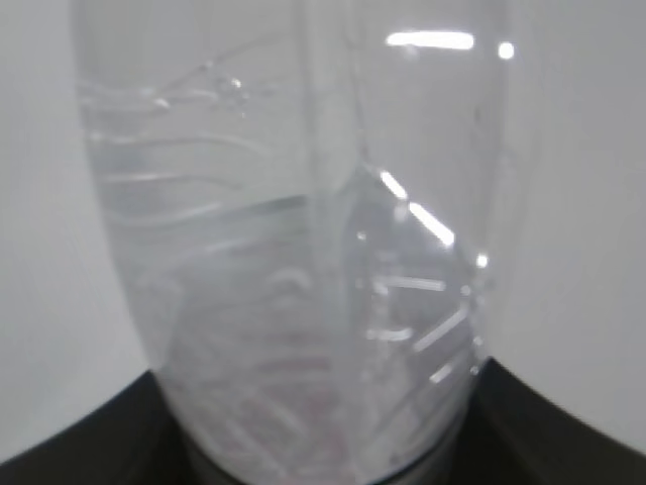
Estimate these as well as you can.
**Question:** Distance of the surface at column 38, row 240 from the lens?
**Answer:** ~29.0 cm

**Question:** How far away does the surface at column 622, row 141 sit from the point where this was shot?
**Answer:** ~33.2 cm

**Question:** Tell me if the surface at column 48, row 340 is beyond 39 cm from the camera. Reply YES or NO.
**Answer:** NO

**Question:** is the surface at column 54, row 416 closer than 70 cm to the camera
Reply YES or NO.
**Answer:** YES

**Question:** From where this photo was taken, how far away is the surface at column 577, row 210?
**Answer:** ~31.7 cm

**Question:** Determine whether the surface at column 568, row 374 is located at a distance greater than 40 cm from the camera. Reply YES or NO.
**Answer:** NO

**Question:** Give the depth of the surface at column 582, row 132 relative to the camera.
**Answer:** ~33.8 cm

